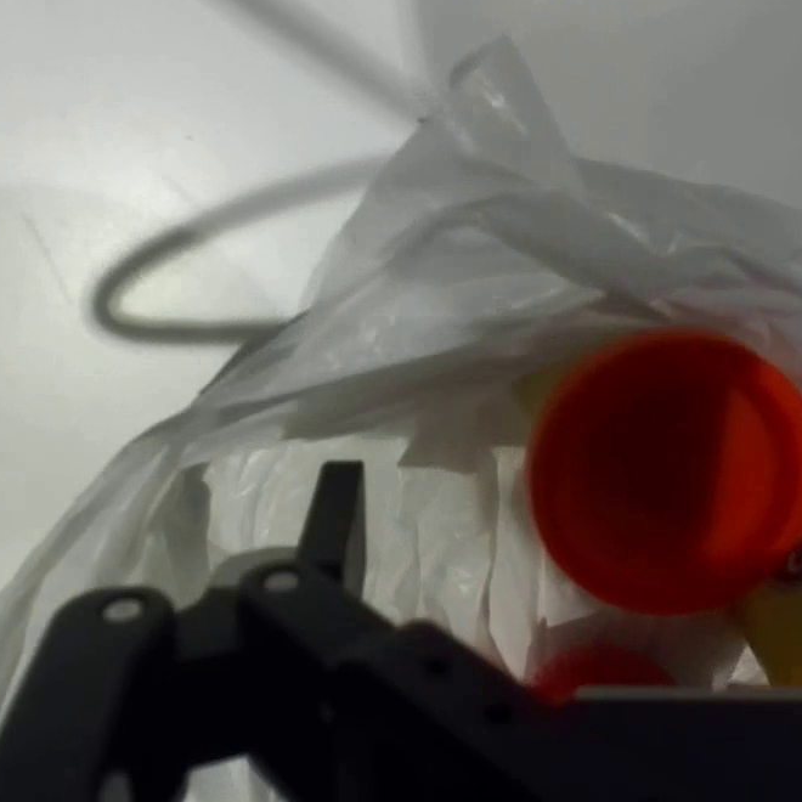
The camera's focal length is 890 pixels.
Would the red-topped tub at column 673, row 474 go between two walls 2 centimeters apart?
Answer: no
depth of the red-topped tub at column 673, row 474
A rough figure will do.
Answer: That's 16 centimeters.
